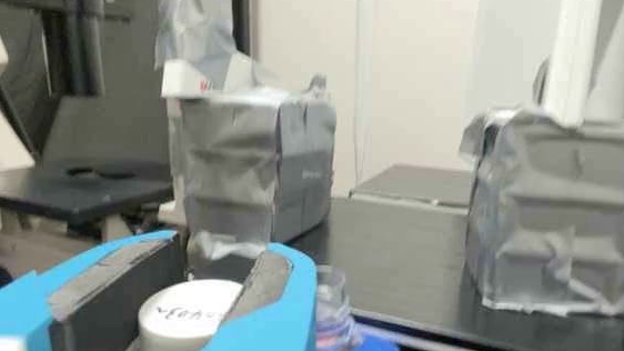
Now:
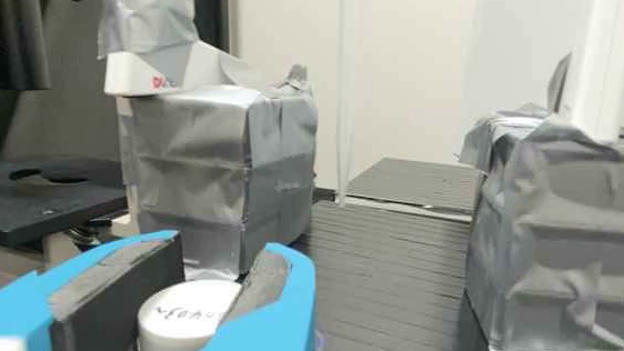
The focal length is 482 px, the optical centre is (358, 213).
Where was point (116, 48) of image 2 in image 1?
[171, 57]
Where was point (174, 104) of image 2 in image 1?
[217, 105]
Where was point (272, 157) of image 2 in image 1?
[298, 149]
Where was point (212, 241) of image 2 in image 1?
[248, 220]
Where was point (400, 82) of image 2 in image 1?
[410, 95]
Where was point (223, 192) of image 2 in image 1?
[258, 178]
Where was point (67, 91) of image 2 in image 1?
[100, 106]
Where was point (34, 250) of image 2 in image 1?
[89, 236]
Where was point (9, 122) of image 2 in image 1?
[46, 135]
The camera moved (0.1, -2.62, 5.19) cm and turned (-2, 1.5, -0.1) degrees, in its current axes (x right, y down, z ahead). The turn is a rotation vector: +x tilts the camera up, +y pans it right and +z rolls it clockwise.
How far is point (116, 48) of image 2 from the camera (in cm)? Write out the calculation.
In image 1: (171, 57)
Lens distortion: small
Without the rotation = (171, 57) rotated by (2, -1.5, 0.1) degrees = (154, 36)
Parallax in x = 154 - 116 = 38 px
Pixels from centre = 154 - 358 = -204 px
Depth = (focal length * move right - pixels from centre * move ahead) / parallax = (482 * 0.1 - (-204) * 5.19) / 38 = (48.2 - (-1058.76)) / 38 = 1106.96 / 38 = 29.1 cm
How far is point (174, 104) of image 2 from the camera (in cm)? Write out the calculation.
In image 1: (217, 105)
Lens distortion: small
Without the rotation = (217, 105) rotated by (2, -1.5, 0.1) degrees = (202, 86)
Parallax in x = 202 - 174 = 28 px
Pixels from centre = 202 - 358 = -156 px
Depth = (focal length * move right - pixels from centre * move ahead) / parallax = (482 * 0.1 - (-156) * 5.19) / 28 = (48.2 - (-809.64)) / 28 = 857.84 / 28 = 30.6 cm
